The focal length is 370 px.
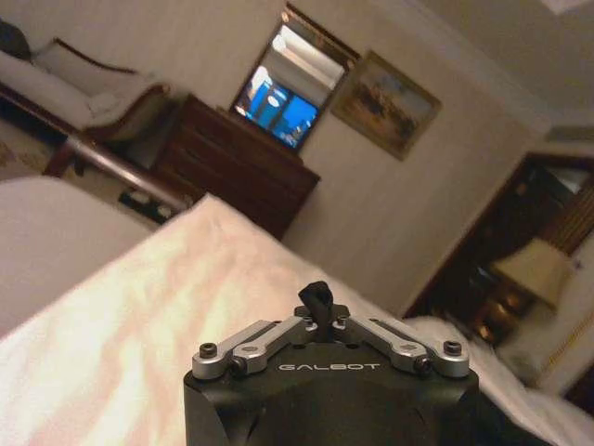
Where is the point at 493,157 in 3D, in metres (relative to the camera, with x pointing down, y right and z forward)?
(-0.652, 1.783, 3.366)

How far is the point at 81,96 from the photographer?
102.00 inches

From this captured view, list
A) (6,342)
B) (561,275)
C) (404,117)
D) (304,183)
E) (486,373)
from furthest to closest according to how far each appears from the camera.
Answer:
1. (404,117)
2. (304,183)
3. (561,275)
4. (486,373)
5. (6,342)

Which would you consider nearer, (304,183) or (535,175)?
(304,183)

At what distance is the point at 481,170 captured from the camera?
11.104 ft

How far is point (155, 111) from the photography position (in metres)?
2.610

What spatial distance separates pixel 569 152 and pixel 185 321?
335.1 cm

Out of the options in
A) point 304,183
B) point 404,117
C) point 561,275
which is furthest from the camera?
point 404,117

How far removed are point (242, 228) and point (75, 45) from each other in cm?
262.0

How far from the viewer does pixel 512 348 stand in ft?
7.257

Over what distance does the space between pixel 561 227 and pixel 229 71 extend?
108.65 inches

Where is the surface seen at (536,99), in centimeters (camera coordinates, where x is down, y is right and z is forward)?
(-113.8, 210.2, 323.0)

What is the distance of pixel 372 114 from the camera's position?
3.174 meters

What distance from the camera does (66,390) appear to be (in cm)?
39.8

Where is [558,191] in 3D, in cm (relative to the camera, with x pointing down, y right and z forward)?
(-29.2, 207.1, 292.1)

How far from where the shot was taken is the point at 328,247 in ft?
11.357

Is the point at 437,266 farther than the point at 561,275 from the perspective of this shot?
Yes

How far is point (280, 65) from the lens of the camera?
2990 mm

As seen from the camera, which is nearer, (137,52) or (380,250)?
(137,52)

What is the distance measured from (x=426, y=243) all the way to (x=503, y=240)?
65.6cm

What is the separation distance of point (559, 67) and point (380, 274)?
216.5cm

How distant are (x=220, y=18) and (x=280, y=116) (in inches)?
34.90

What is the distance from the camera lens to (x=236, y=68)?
299.0 cm
